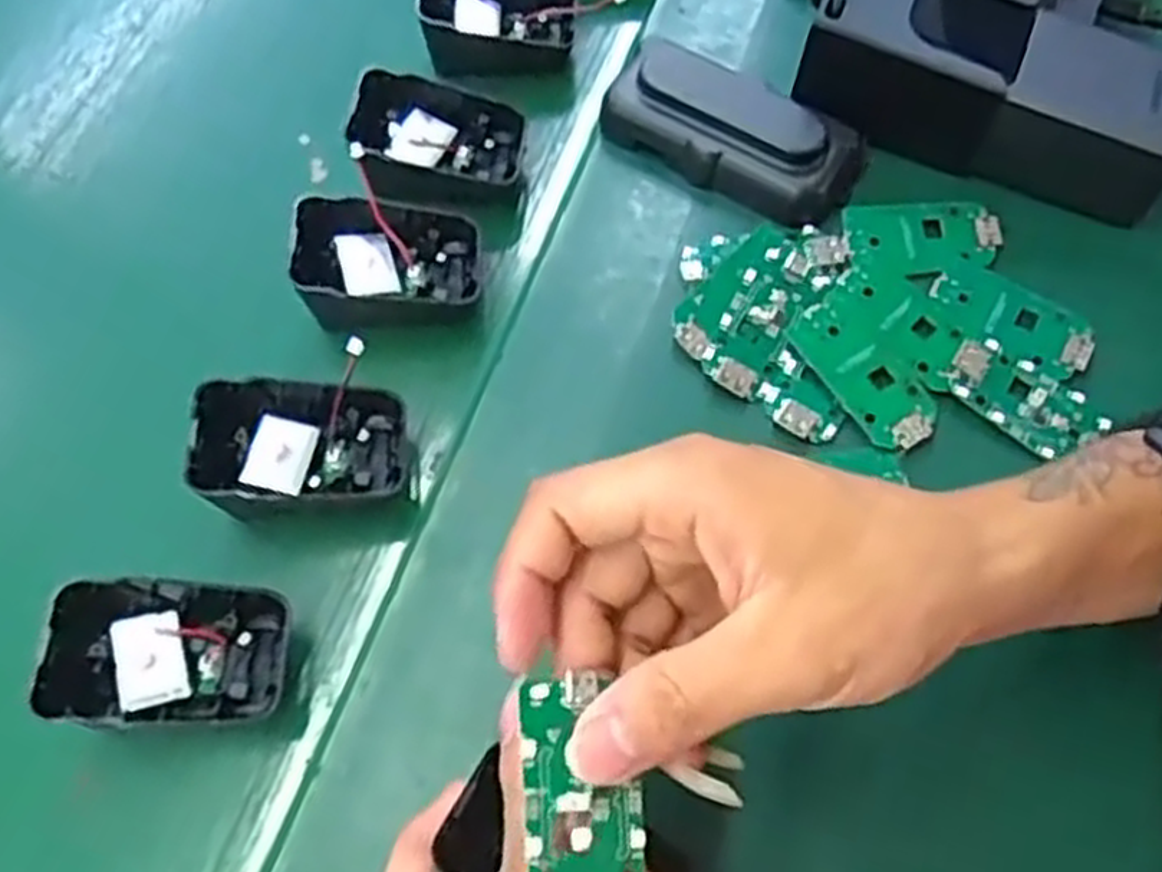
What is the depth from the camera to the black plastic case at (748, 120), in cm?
44.0
